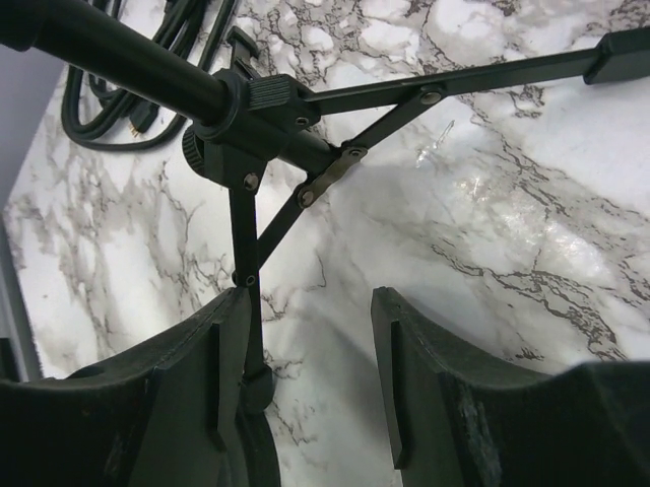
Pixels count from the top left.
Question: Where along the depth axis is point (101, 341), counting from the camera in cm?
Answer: Around 28.4 cm

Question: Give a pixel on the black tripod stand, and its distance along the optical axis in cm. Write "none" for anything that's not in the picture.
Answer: (254, 112), 11.9 cm

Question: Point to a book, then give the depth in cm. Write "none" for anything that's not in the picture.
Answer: none

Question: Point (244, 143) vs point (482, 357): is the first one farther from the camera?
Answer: Yes

